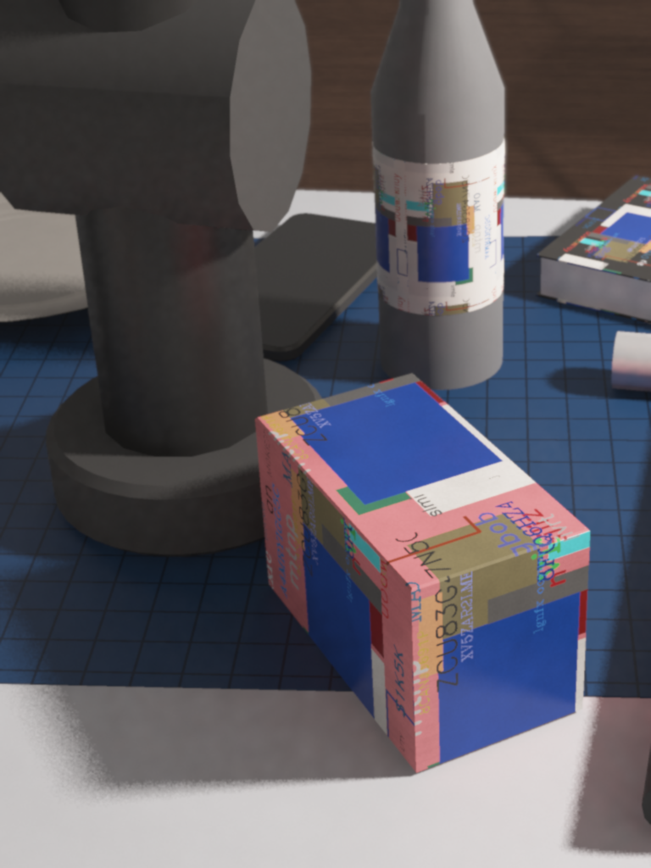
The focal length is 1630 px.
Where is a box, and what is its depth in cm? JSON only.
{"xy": [425, 567], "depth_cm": 52.4}
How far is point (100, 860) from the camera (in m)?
0.53
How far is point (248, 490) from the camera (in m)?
0.66
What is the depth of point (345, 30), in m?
3.87
